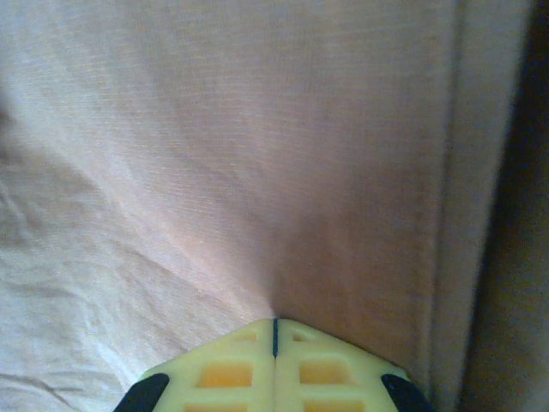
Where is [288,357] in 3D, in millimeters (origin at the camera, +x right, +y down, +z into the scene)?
(3, 31, 70)

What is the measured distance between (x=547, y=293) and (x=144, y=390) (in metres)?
0.07

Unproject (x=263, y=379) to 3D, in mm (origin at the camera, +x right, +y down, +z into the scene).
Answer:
(-2, 31, 62)

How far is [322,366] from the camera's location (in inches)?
2.81

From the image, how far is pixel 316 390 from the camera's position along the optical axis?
0.06 m

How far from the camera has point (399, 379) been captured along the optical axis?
0.203 ft

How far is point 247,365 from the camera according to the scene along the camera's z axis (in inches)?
2.73

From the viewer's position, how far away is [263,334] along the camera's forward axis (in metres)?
0.08

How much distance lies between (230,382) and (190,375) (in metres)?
0.01

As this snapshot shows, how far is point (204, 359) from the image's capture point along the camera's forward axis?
0.07 m

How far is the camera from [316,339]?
0.253 feet

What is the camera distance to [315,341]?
0.08 m

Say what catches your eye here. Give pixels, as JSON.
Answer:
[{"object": "fabric", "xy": [214, 155]}]

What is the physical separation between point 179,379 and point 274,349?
2.1 centimetres
